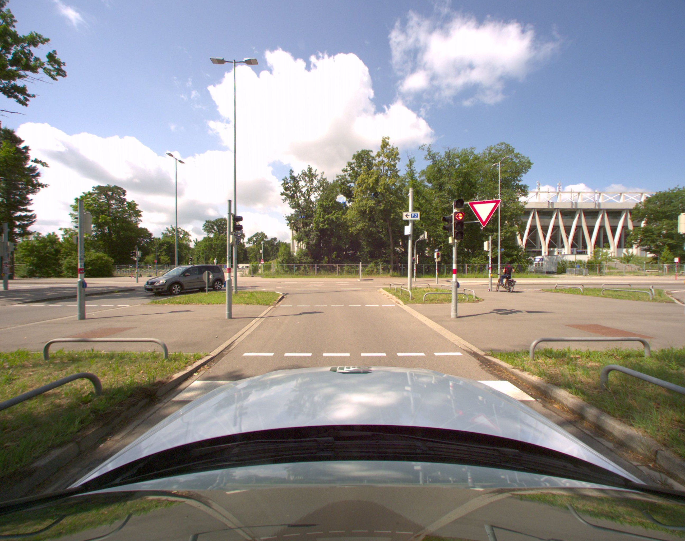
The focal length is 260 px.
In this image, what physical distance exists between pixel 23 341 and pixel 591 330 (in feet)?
41.0

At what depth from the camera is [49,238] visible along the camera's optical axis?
3961 centimetres

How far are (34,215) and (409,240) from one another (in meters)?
65.3

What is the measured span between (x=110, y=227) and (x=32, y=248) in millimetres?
24648

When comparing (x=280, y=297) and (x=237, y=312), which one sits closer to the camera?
(x=237, y=312)

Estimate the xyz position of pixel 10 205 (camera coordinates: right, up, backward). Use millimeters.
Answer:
(-55014, 10303, -41863)

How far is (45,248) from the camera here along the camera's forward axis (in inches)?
1592

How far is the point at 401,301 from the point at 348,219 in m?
32.6

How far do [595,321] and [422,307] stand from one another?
15.4ft

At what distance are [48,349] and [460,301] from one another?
11916mm

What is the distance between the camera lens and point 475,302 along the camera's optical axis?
10320 millimetres

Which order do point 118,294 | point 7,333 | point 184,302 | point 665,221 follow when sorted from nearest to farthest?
1. point 7,333
2. point 184,302
3. point 118,294
4. point 665,221

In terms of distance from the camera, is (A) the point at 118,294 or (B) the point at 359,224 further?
(B) the point at 359,224

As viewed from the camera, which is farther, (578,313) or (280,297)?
(280,297)

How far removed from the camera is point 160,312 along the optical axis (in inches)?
332

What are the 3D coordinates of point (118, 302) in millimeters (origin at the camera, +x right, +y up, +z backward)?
(-9977, -1465, -11191)

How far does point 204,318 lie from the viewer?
7604mm

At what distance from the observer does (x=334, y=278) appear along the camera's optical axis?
122 feet

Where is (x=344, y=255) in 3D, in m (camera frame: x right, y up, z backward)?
(-0.48, 2.40, -45.87)

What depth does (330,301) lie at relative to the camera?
1153 centimetres

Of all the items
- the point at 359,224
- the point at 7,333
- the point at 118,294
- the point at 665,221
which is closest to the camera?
the point at 7,333

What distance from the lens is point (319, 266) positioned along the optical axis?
45786 millimetres

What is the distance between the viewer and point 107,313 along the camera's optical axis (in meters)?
8.46
